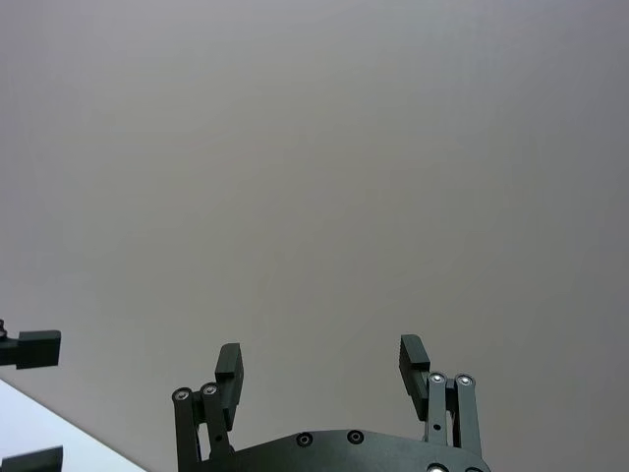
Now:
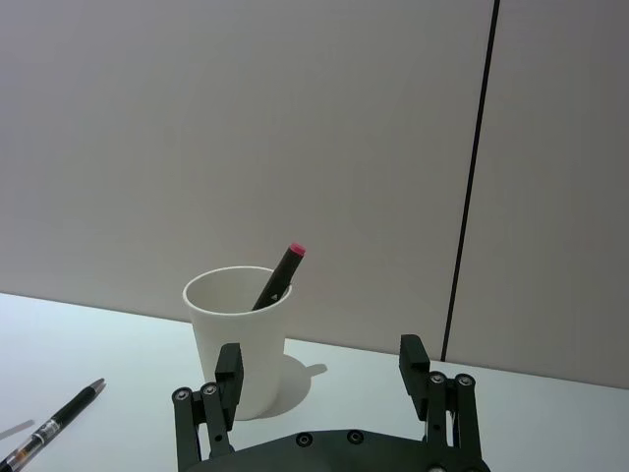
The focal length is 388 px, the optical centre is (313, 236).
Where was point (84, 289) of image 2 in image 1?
[117, 409]
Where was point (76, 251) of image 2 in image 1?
[128, 361]
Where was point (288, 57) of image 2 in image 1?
[461, 216]
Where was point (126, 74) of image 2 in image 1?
[260, 188]
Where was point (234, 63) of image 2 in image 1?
[390, 206]
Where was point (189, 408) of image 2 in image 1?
on the gripper
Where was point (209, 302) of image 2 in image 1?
out of view
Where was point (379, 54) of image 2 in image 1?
[591, 241]
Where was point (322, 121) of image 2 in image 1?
[489, 302]
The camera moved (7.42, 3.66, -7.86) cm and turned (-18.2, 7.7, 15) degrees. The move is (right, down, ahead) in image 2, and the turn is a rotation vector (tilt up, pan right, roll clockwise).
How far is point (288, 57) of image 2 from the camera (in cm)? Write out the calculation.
Match in image 1: (461, 216)
Lens distortion: small
Corrected for the turn = (461, 216) rotated by (18.2, -7.7, -15) degrees = (387, 57)
Shift in x = 387 − 288 = 99 px
Pixels from centre = 387 − 313 = 74 px
Depth = (focal length × move right − pixels from centre × move ahead) ÷ shift = (388 × 7.42 − 74 × (-7.86)) ÷ 99 = (2878.96 − (-581.64)) ÷ 99 = 3460.6 ÷ 99 = 35.0 cm
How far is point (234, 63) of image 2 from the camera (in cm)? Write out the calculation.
Match in image 1: (390, 206)
Lens distortion: small
Corrected for the turn = (390, 206) rotated by (18.2, -7.7, -15) degrees = (313, 63)
Shift in x = 313 − 234 = 79 px
Pixels from centre = 313 − 313 = 0 px
Depth = (focal length × move right − pixels from centre × move ahead) ÷ shift = (388 × 7.42 − 0 × (-7.86)) ÷ 79 = (2878.96 − 0) ÷ 79 = 2878.96 ÷ 79 = 36.4 cm
